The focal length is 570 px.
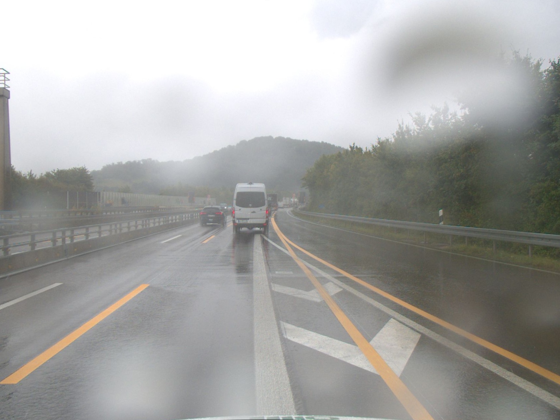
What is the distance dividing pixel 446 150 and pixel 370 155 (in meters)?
16.5

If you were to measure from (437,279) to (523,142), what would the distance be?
20.5ft

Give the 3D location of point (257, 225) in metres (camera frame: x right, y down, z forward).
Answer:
(-1.19, 0.81, 29.77)

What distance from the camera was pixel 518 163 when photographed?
2327 cm

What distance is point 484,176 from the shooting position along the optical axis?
84.8ft

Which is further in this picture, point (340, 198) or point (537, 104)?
point (340, 198)

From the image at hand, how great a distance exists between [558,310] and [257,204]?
50.0ft

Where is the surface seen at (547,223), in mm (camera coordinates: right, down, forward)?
(9893, 463, 21192)

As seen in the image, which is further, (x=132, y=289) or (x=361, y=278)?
(x=361, y=278)

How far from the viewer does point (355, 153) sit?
59.0m

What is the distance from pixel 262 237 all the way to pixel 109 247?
8.99 meters

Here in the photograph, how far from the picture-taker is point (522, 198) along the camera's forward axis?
23.5 meters

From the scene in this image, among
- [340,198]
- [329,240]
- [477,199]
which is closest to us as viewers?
[477,199]

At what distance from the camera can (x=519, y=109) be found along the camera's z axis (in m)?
22.5

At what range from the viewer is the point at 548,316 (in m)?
20.2

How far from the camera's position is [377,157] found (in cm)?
4405

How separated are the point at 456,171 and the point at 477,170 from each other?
1.76 m

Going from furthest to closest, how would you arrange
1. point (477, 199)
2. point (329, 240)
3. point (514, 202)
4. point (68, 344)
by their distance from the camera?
1. point (329, 240)
2. point (477, 199)
3. point (514, 202)
4. point (68, 344)

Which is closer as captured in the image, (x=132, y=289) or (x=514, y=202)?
(x=132, y=289)

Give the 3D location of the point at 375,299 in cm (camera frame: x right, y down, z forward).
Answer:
(156, 140, 933)

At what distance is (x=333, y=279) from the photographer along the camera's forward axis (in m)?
11.7

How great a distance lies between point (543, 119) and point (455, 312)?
1491 centimetres

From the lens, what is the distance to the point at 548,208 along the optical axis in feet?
66.8
